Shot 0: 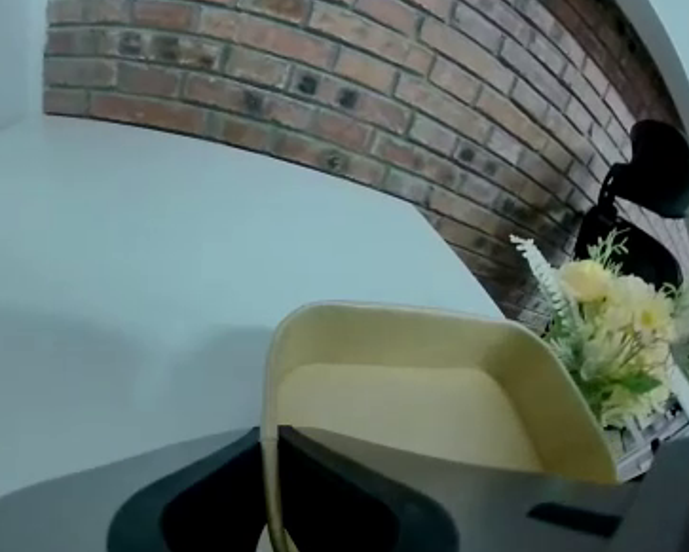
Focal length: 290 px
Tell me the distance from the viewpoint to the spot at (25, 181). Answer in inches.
Estimated at 7.1 inches.
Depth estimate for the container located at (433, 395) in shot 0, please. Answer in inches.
The camera is 7.0 inches from the container located at (433, 395) in shot 0.
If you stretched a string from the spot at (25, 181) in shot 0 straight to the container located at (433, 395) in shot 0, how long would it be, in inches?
Estimated: 17.1 inches.
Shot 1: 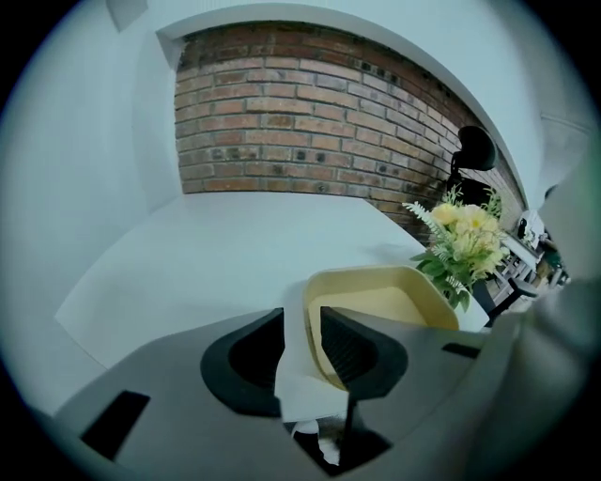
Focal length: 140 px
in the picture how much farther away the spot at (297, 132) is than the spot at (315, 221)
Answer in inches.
That's about 3.2 inches.
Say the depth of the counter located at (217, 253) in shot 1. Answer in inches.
The camera is 9.1 inches from the counter located at (217, 253) in shot 1.
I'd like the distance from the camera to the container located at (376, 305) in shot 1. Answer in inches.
About 5.9 inches from the camera.
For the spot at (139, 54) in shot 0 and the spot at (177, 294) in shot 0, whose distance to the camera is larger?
The spot at (139, 54) in shot 0, by depth.
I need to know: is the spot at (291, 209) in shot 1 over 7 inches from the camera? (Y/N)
Y
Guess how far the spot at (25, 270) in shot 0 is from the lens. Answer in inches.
4.8 inches from the camera.
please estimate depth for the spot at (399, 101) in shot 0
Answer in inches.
The depth is 20.3 inches.
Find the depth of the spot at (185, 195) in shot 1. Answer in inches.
Depth: 19.2 inches.
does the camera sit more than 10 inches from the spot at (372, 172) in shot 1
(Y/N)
Y
